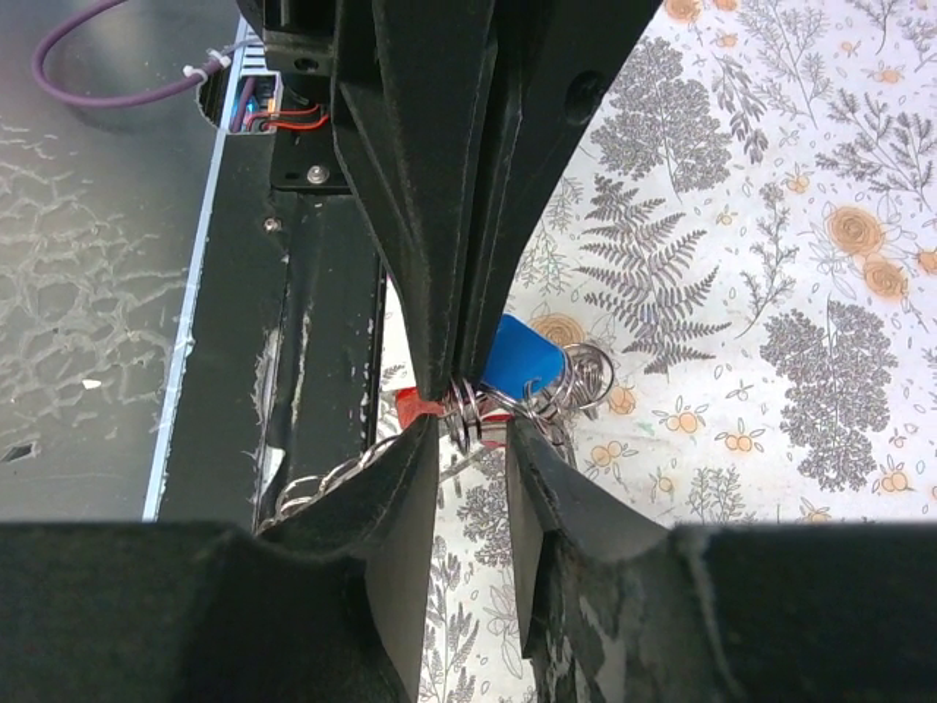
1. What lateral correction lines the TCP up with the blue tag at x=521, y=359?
1.3 cm to the right
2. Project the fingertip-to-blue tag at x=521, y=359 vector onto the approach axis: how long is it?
1.5 cm
